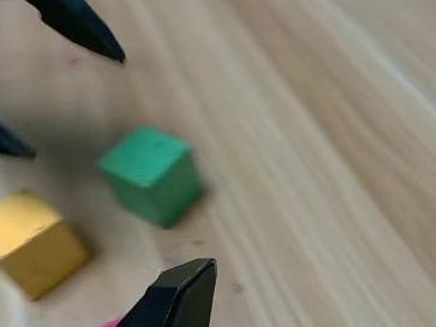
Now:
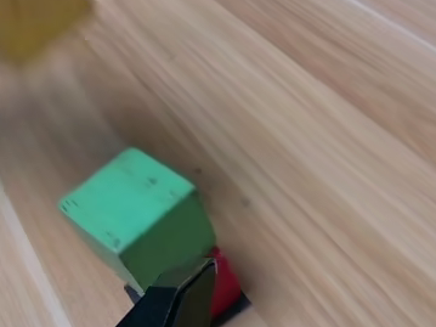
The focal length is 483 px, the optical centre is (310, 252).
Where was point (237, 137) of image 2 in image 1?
[246, 211]
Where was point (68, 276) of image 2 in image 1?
out of view
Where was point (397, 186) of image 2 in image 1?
[395, 303]
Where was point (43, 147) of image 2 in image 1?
[57, 181]
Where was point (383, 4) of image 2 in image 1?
[429, 86]
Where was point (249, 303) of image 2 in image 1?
out of view
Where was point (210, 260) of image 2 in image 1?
on the gripper
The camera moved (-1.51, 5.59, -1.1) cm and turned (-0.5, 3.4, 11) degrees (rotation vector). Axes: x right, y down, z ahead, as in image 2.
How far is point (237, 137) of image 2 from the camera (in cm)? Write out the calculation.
Match in image 1: (246, 211)
Lens distortion: small
Corrected for the turn = (246, 211) rotated by (0.5, -3.4, -11) degrees = (210, 222)
Shift in y = 222 - 137 = 85 px
Pixels from centre = 222 - 252 = -30 px
Depth = (focal length * move down - pixels from centre * move ahead) / shift = (483 * 5.59 - (-30) * (-1.1)) / 85 = (2699.97 - 33) / 85 = 2666.97 / 85 = 31.4 cm
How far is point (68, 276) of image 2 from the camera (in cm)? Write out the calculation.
Match in image 1: out of view, so can't triangulate
Estimated depth ~ 26.2 cm
